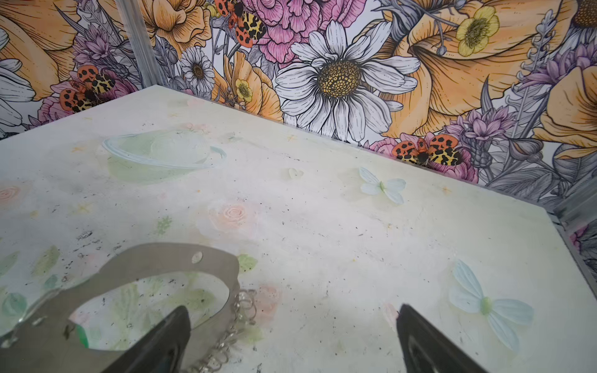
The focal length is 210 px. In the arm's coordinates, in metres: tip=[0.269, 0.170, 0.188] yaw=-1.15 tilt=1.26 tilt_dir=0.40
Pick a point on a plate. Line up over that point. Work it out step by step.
Plate: at (161, 261)
Where the gripper would land: below the image
Offset right in the image ≈ -0.175 m
Offset up in the image ≈ 0.116 m
Image right, in the arm's axes = (cos(yaw), sin(yaw)) = (cos(-1.15), sin(-1.15)) = (0.408, -0.913)
Image up, in the arm's axes = (-sin(yaw), cos(yaw)) = (0.913, 0.408)
Move = offset right × image right + offset up × image up = -0.175 × (0.408, -0.913) + 0.116 × (0.913, 0.408) = (0.035, 0.207) m
New position = tip + move = (0.269, 0.170) + (0.035, 0.207) = (0.304, 0.377) m
Length of the move = √(0.035² + 0.207²) = 0.210 m
Already lined up (within 0.02 m)? 0.210 ≥ 0.02, so no
